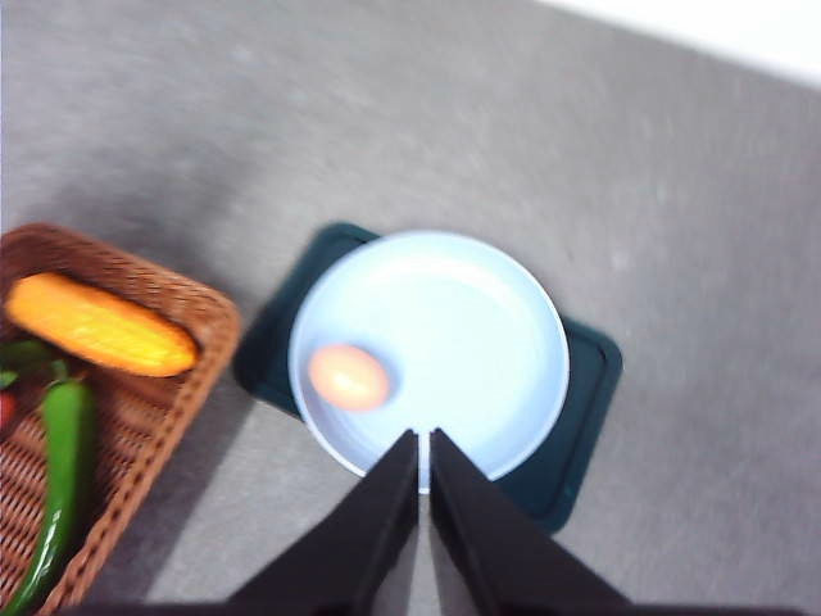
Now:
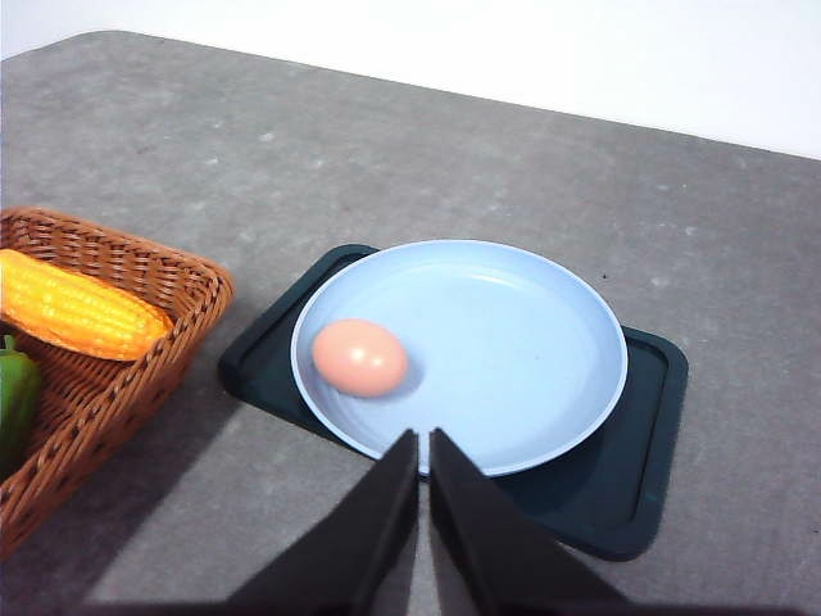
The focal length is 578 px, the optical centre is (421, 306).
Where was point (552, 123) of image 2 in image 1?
[549, 28]
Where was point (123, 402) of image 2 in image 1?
[168, 449]
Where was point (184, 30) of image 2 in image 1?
out of view
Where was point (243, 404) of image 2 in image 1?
[256, 401]
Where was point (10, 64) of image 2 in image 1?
out of view
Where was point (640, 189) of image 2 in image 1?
[625, 135]
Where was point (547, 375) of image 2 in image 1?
[503, 378]
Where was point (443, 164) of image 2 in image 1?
[429, 98]
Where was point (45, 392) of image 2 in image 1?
[97, 400]
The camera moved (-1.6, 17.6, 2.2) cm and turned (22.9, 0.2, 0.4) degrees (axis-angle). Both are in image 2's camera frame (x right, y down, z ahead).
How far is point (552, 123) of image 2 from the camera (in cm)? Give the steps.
Match in image 1: (549, 28)
Lens distortion: small
Without the rotation = (549, 28) rotated by (-22.9, -0.2, -0.4) degrees = (533, 277)
Shift in y = 277 - 123 = 154 px
Pixels from centre = 277 - 306 = -29 px
Depth = (focal length · move down - pixels from centre · move ahead) / shift = (578 · 17.6 - (-29) · 2.2) / 154 = (10172.8 - (-63.8)) / 154 = 10236.6 / 154 = 66.5 cm
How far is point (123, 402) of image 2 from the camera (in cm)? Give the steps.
Match in image 1: (168, 449)
Lens distortion: small
Without the rotation = (168, 449) rotated by (-22.9, -0.2, -0.4) degrees = (113, 741)
Shift in y = 741 - 402 = 339 px
Pixels from centre = 741 - 306 = 435 px
Depth = (focal length · move down - pixels from centre · move ahead) / shift = (578 · 17.6 - 435 · 2.2) / 339 = (10172.8 - 957) / 339 = 9215.8 / 339 = 27.2 cm
